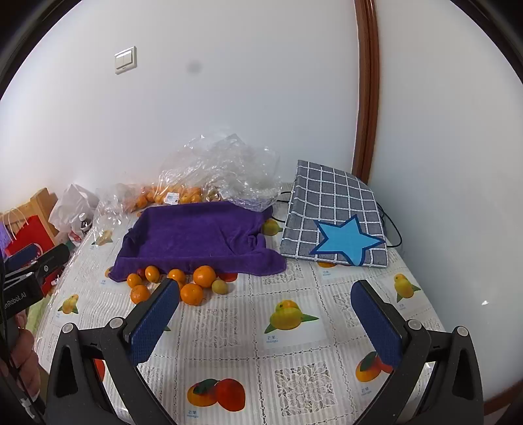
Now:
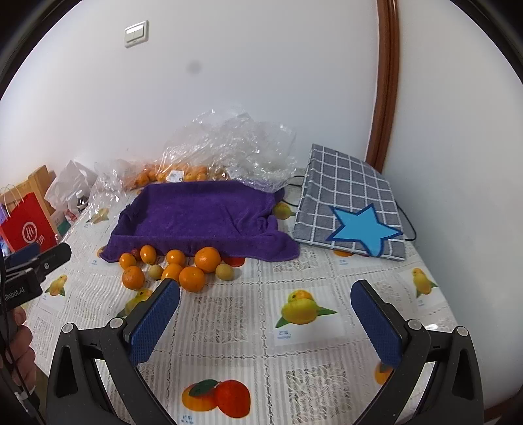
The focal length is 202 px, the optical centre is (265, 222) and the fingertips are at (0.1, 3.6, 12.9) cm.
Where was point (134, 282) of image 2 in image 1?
[141, 299]
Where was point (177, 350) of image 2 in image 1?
[182, 355]
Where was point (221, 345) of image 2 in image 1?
[219, 349]
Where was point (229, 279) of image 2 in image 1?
[224, 293]
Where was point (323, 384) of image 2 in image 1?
[308, 382]
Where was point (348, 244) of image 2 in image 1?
[330, 256]
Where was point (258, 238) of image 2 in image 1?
[248, 256]
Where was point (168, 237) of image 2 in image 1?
[169, 258]
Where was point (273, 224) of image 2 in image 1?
[262, 242]
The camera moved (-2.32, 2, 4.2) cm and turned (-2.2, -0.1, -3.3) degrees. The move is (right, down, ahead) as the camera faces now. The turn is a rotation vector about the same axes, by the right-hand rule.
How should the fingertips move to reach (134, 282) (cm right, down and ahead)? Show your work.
Match in image 1: (141, 299)
Lens distortion: too large to triangulate
Estimated depth ~ 26.1 cm
Right of the camera ~ -20.9 cm
Down from the camera ~ 9.5 cm
Offset = (right, down, depth) - fingertips = (-20.9, 9.5, 26.1) - (0.1, 3.6, 12.9) = (-21.0, 5.9, 13.2) cm
Between the fingers? no
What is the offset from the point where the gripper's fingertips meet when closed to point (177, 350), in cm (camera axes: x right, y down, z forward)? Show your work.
Match in image 1: (182, 355)
Lens distortion: too large to triangulate
Estimated depth ~ 20.7 cm
Right of the camera ~ -11.5 cm
Down from the camera ~ 16.7 cm
Offset = (right, down, depth) - fingertips = (-11.5, 16.7, 20.7) - (0.1, 3.6, 12.9) = (-11.6, 13.1, 7.8) cm
Between the fingers? no
